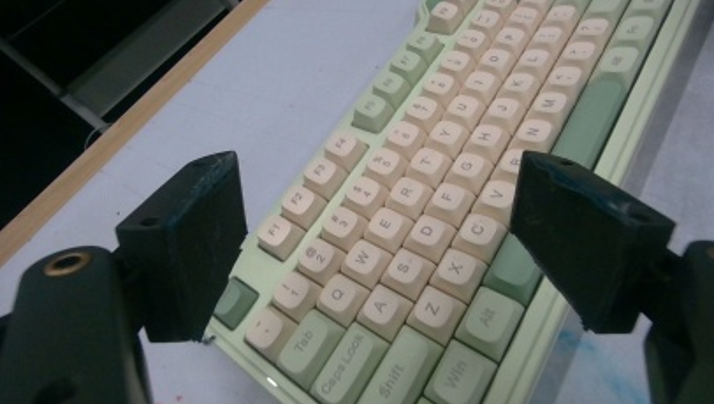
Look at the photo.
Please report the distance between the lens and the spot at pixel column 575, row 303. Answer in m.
The spot at pixel column 575, row 303 has a depth from the camera of 0.084 meters.

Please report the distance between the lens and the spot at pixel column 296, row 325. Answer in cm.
Looking through the camera, the spot at pixel column 296, row 325 is about 16.4 centimeters away.

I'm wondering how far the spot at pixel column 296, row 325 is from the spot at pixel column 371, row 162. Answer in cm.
The distance from the spot at pixel column 371, row 162 to the spot at pixel column 296, row 325 is 8.4 centimeters.

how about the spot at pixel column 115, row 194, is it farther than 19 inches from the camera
No.

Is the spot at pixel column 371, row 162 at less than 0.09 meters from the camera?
No.

